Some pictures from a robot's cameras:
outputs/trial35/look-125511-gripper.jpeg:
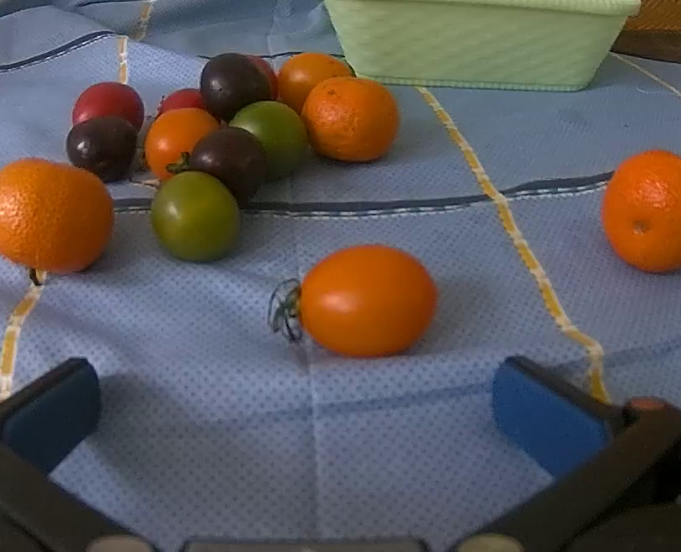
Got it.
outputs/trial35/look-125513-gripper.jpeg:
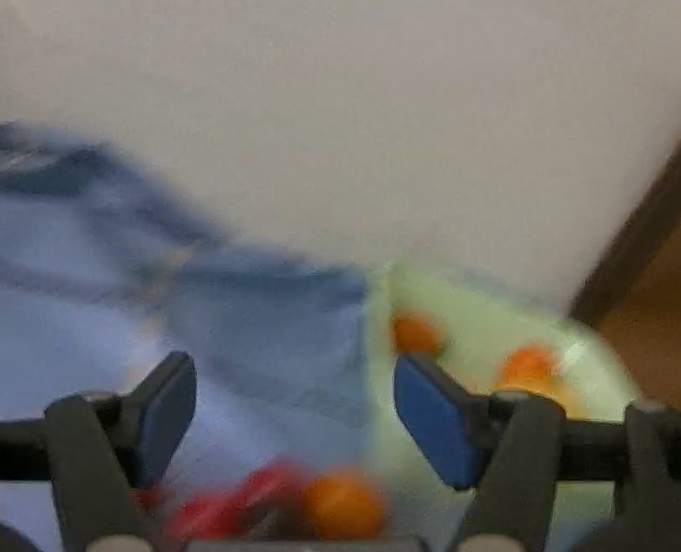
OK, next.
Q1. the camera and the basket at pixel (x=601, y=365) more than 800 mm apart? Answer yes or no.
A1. No

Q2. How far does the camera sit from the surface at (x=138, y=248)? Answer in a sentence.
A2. From the viewpoint of this photo, the surface at (x=138, y=248) is 358 mm away.

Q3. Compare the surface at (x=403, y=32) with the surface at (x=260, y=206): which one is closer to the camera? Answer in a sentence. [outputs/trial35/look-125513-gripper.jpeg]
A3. Between the surface at (x=403, y=32) and the surface at (x=260, y=206), the lens is nearest to the surface at (x=403, y=32).

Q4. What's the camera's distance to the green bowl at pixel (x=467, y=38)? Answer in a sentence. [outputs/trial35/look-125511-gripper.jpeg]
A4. From where the picture was taken, the green bowl at pixel (x=467, y=38) is about 280 mm away.

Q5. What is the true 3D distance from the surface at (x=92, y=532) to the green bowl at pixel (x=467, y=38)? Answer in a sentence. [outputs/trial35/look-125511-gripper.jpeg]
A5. The surface at (x=92, y=532) and the green bowl at pixel (x=467, y=38) are 274 mm apart.

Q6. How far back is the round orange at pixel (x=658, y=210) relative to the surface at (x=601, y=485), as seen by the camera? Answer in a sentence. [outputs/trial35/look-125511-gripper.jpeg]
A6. How much farther the round orange at pixel (x=658, y=210) is than the surface at (x=601, y=485) from the camera: 98 mm.

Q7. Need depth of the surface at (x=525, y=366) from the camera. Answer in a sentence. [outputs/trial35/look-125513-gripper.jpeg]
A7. Looking through the camera, the surface at (x=525, y=366) is about 388 mm away.

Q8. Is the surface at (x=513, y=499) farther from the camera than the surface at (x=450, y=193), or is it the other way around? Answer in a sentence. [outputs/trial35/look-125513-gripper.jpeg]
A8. Between the surface at (x=450, y=193) and the surface at (x=513, y=499), the one that lies farther from the camera is the surface at (x=450, y=193).

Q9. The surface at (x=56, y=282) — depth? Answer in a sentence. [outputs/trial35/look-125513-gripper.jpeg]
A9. The surface at (x=56, y=282) has a depth from the camera of 303 mm.

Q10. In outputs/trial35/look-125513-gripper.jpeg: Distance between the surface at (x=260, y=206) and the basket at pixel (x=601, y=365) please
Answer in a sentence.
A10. The direct distance between the surface at (x=260, y=206) and the basket at pixel (x=601, y=365) works out to 251 mm.

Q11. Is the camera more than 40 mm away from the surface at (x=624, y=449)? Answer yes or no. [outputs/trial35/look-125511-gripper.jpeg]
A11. Yes

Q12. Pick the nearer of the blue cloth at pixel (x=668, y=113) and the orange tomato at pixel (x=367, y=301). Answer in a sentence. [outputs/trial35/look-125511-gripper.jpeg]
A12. Between the blue cloth at pixel (x=668, y=113) and the orange tomato at pixel (x=367, y=301), the one that comes first in depth is the orange tomato.

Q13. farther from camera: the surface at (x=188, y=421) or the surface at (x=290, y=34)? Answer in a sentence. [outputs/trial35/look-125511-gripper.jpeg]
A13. Between the surface at (x=188, y=421) and the surface at (x=290, y=34), the more distant from the lens is the surface at (x=290, y=34).

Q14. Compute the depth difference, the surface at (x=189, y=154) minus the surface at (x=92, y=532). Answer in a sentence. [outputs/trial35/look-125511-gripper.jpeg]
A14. Subtracting the depth of the surface at (x=92, y=532) from that of the surface at (x=189, y=154) gives 143 mm.

